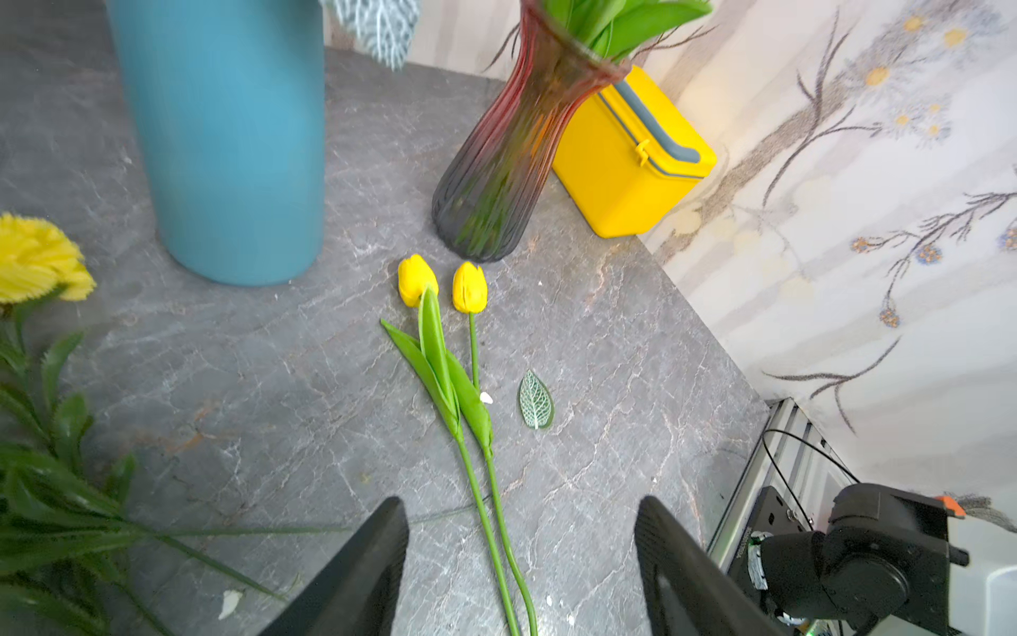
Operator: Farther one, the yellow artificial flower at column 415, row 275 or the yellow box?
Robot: The yellow box
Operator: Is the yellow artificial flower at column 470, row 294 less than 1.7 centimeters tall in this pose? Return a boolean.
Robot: False
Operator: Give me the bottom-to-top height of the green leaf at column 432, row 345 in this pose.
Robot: About 4.2 centimeters
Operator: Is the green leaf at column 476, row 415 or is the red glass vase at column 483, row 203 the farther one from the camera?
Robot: The red glass vase
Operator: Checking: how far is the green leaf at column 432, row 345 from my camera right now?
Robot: About 27.7 centimeters
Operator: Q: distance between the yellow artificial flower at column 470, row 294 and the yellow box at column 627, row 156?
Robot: About 30.5 centimeters
